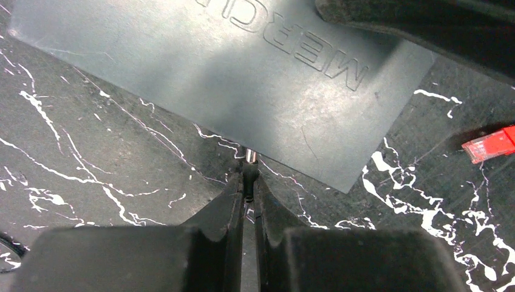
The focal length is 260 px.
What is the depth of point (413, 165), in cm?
15.4
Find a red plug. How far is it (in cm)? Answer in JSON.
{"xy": [494, 145], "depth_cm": 13.9}
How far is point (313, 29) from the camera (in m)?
0.105
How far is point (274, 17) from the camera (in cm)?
10.3
